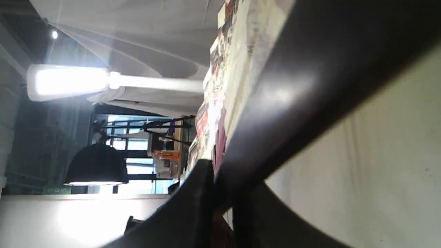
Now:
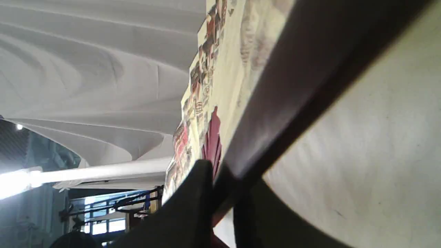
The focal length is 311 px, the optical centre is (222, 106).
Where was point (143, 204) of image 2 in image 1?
[167, 129]
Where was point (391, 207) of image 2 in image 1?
out of view
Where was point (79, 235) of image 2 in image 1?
[105, 148]
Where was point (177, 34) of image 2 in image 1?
out of view
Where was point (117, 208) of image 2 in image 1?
[146, 129]
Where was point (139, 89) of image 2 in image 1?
[186, 13]
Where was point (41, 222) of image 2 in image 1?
[68, 130]
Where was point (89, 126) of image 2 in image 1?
[129, 45]
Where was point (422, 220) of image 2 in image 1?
out of view
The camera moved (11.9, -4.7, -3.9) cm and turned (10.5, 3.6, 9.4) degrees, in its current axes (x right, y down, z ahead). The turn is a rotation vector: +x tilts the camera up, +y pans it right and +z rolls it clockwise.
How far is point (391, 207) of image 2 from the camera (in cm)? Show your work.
In image 1: out of view, so can't triangulate
Estimated depth ≈ 15.7 cm
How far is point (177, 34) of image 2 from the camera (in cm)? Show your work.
In image 1: out of view, so can't triangulate
Estimated depth ≈ 142.5 cm
